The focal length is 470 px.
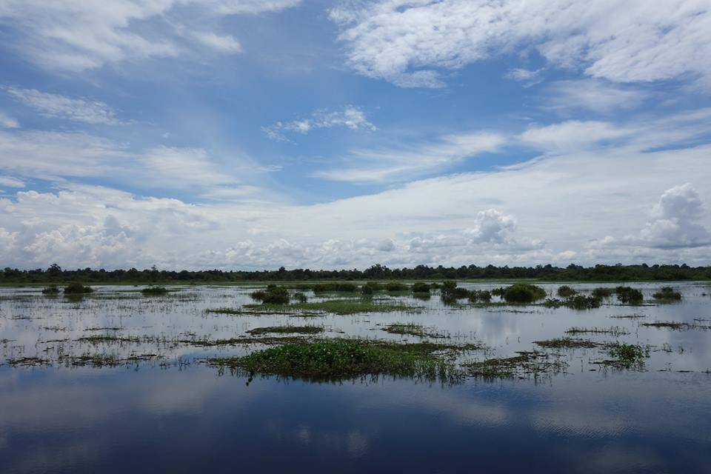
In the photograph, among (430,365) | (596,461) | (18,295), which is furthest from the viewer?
(18,295)

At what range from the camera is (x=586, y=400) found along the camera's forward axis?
1228 centimetres

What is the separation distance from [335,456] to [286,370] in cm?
622

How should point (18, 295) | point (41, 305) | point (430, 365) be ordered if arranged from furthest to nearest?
point (18, 295) → point (41, 305) → point (430, 365)

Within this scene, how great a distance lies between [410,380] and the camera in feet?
46.4

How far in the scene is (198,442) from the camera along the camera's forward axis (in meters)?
9.87

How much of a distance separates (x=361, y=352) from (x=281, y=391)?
3.33 metres

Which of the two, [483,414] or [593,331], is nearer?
[483,414]

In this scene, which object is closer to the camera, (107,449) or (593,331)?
(107,449)

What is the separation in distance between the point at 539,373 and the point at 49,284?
271ft

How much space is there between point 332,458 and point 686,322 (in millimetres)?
25744

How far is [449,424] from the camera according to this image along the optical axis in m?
10.7

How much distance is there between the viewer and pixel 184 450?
9445 millimetres

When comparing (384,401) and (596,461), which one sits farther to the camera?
(384,401)

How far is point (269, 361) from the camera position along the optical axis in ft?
51.6

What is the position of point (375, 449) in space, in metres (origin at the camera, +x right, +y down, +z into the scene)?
(0.41, 4.32, 9.53)

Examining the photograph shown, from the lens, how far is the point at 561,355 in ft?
57.6

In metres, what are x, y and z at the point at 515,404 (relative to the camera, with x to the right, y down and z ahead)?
(4.07, 4.25, 11.91)

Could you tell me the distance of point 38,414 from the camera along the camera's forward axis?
37.8 feet

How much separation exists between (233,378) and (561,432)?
30.7 feet

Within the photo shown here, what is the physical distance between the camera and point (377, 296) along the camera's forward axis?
48.4 meters

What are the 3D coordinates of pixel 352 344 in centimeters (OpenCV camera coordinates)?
(-10, 395, 1733)

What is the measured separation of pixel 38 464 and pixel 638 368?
660 inches
